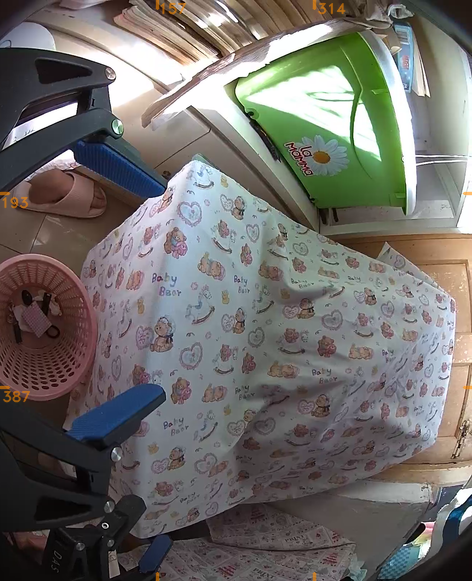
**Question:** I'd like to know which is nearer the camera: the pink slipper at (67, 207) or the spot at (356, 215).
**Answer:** The pink slipper at (67, 207).

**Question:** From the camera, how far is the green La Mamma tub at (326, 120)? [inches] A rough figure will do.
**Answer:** 10 inches.

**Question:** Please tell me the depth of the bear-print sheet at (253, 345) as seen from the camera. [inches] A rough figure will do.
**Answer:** 14 inches.

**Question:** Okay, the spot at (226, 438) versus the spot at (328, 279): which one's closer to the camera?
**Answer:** The spot at (226, 438).

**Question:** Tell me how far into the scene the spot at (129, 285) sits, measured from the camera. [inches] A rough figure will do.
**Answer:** 10 inches.

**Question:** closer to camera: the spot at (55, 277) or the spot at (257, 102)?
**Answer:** The spot at (257, 102).

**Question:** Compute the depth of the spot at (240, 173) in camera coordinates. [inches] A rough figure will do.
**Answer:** 16 inches.

